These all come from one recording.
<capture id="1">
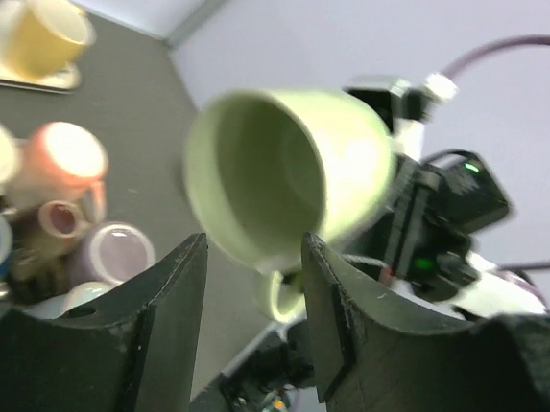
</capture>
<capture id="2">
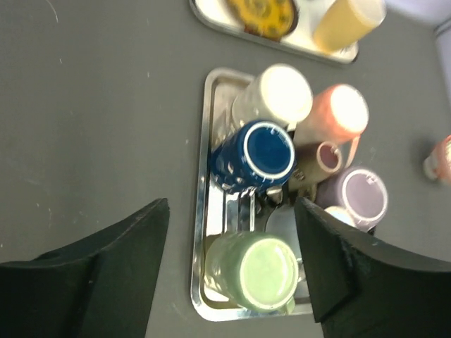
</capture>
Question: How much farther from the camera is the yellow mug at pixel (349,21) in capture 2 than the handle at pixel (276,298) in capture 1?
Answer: 24.6 cm

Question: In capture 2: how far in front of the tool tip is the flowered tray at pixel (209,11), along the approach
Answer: 39.4 cm

